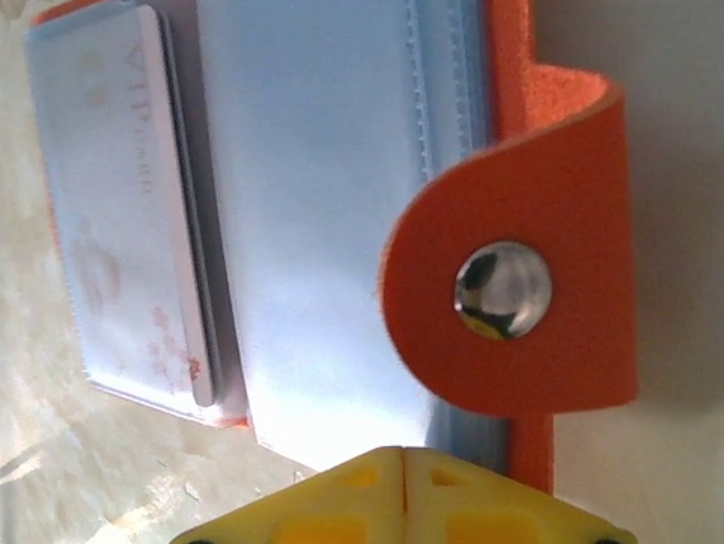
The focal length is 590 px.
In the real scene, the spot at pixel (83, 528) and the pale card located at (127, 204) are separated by 0.18m, point to point.
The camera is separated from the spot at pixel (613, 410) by 0.09m.
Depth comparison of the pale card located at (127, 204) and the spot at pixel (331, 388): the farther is the pale card located at (127, 204).
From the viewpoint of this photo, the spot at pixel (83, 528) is 0.25m away.
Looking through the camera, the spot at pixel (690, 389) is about 0.08m away.
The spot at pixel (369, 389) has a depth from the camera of 0.10m.
